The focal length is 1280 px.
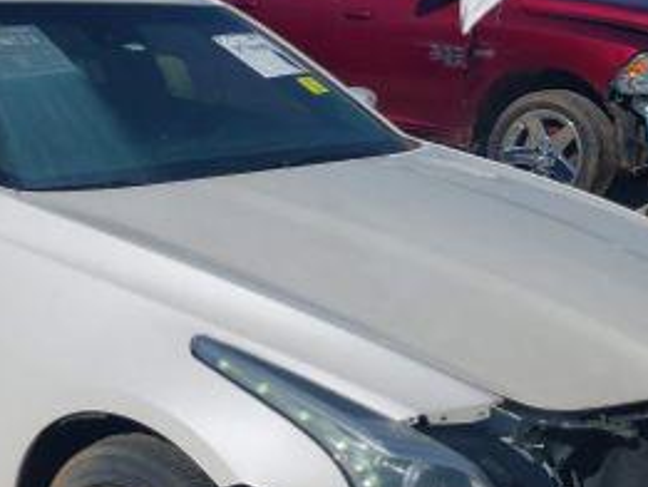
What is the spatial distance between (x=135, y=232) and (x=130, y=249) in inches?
4.7

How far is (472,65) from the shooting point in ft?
27.2

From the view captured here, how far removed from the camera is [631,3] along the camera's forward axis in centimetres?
831

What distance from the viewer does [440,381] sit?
8.07ft

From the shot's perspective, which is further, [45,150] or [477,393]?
[45,150]

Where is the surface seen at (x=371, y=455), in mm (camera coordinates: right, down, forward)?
(85, 385, 2321)

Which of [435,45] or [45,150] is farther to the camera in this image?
[435,45]

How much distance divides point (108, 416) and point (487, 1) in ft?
20.1

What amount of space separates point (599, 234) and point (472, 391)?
1.17 metres

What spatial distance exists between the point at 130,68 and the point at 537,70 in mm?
4819

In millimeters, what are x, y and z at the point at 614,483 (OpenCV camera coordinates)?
(556, 463, 2510)

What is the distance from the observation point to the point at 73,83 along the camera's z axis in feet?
11.5

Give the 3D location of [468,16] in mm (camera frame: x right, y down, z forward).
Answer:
(890, -1420, 8265)

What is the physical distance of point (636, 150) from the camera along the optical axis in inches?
309

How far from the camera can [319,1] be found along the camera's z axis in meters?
8.86

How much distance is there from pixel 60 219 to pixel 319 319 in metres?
0.69

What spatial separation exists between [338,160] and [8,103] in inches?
40.0

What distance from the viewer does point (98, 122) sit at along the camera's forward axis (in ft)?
11.2

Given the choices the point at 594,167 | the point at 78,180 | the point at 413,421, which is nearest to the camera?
the point at 413,421

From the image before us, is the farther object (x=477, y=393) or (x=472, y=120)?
(x=472, y=120)

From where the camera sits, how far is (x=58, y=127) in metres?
3.31

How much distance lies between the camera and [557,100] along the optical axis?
315 inches

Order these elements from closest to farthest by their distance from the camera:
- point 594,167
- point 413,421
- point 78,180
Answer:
point 413,421 < point 78,180 < point 594,167
